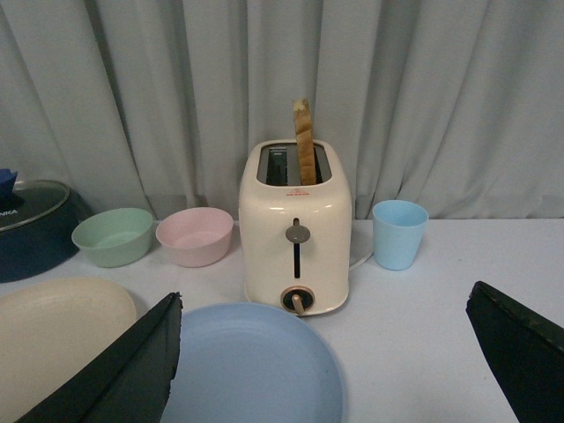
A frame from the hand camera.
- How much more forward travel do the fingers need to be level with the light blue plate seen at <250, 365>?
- 0.167 m
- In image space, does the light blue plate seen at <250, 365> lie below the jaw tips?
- yes
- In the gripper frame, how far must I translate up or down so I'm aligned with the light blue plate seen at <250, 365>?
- down: 0.255 m
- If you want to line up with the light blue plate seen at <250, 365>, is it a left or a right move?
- left
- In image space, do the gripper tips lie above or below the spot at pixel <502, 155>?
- below
